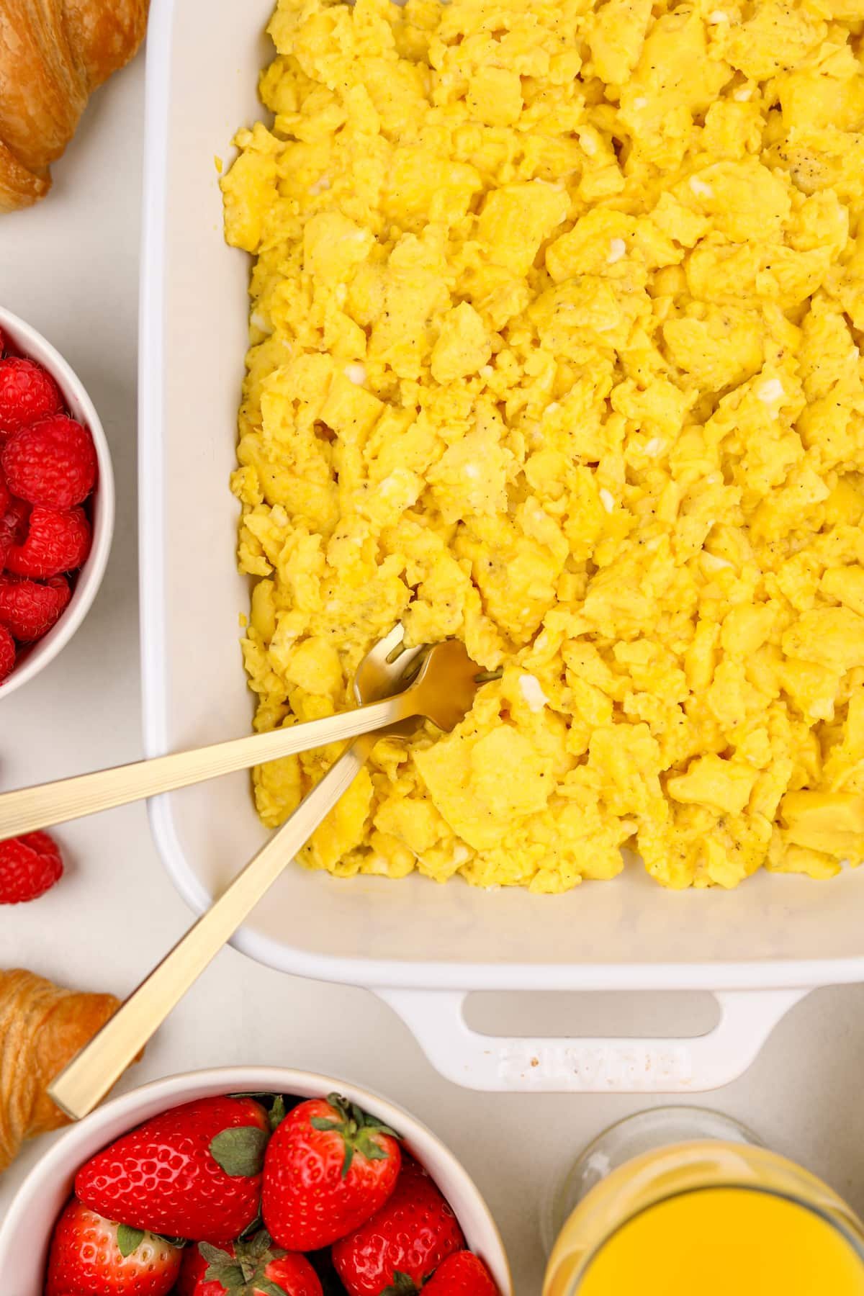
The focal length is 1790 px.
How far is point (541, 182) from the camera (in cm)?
50.4
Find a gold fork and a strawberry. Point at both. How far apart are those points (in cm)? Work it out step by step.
Gold fork: at (266, 867), depth ≈ 46.9 cm
Strawberry: at (184, 1172), depth ≈ 48.7 cm
Offset in the image plane ≈ 8.8 cm
Depth offset = 48.7 - 46.9 = 1.8 cm
Distance = sqrt(offset in the image plane^2 + depth offset^2) = sqrt(8.8^2 + 1.8^2) = 9.0 cm
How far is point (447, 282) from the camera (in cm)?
49.8
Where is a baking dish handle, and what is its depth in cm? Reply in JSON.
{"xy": [591, 1055], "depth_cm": 48.7}
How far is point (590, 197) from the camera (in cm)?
50.5
